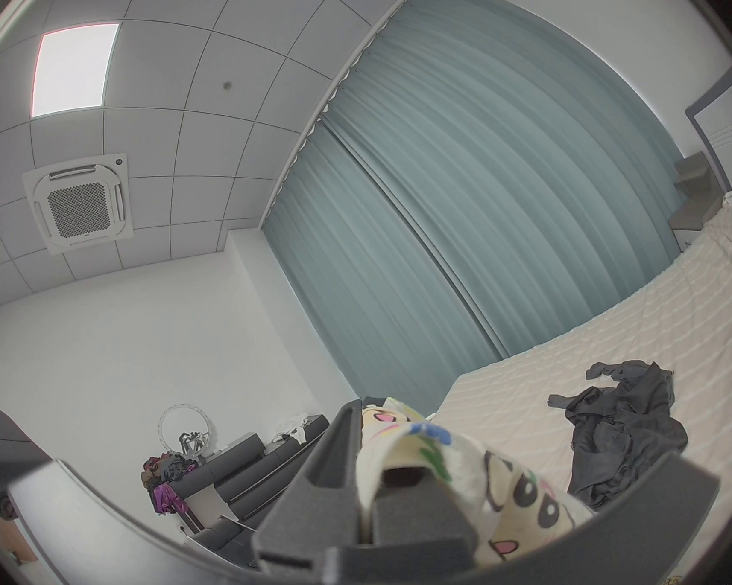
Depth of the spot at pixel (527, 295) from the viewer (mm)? The spot at pixel (527, 295) sits about 1150 millimetres away.
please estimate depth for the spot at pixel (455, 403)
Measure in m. It's roughly 1.071 metres from the lens.
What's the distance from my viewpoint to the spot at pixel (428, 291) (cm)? It's about 154.2 centimetres away.
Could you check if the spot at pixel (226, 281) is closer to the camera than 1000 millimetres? No.
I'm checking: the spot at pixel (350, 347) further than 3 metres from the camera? No.
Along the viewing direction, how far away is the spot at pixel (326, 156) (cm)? It's roughly 180.6 centimetres from the lens.
